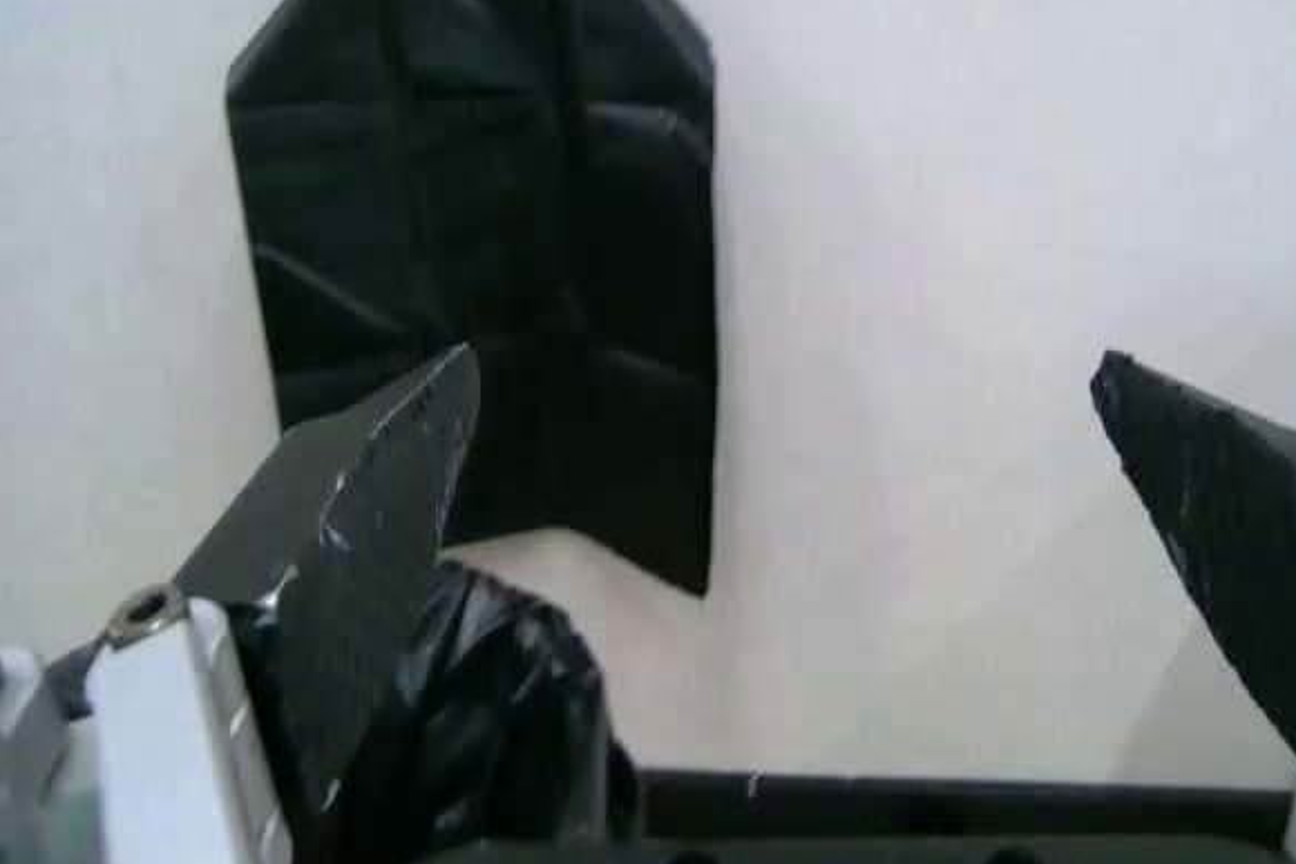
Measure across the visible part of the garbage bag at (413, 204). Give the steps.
Actual size ≈ 27.1 cm
Edges: (245, 206), (710, 203)
Apparent size = √((710 - 245)² + (206 - 203)²) = 465 px
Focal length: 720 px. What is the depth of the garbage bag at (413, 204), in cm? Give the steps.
Distance from the camera = focal length · actual size / apparent size = 720 · 27.1 / 465 = 42.0 cm
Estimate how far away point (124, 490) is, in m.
0.541
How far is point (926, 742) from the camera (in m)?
0.567
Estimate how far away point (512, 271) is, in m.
0.475
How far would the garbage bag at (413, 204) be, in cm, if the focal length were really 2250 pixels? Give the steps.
Distance from the camera = focal length · actual size / apparent size = 2250 · 27.1 / 465 = 131.1 cm
